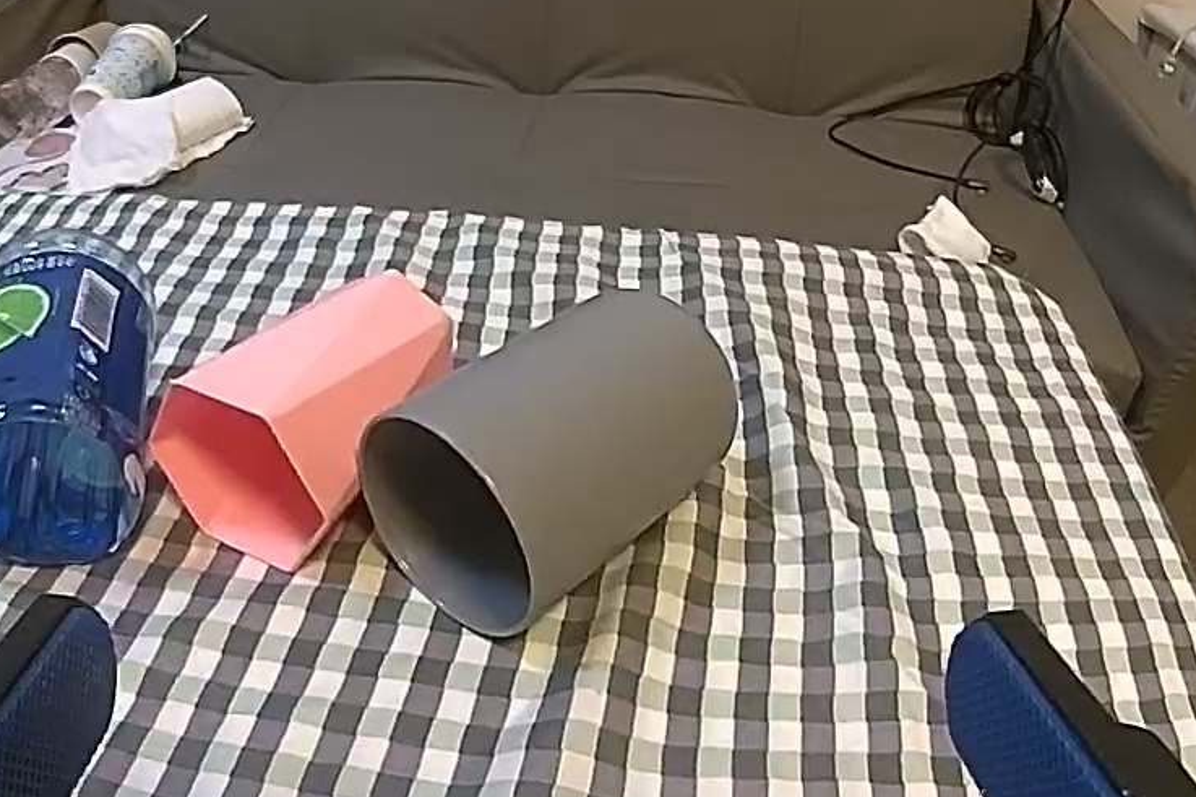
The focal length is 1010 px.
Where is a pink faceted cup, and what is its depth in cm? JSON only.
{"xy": [302, 416], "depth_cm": 27.4}
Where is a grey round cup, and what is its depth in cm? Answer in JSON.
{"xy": [546, 440], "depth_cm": 25.7}
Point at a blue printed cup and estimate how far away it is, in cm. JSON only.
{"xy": [125, 65], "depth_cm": 103.8}
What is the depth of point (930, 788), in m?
0.233
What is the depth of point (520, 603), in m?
0.285
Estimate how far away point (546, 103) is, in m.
1.106
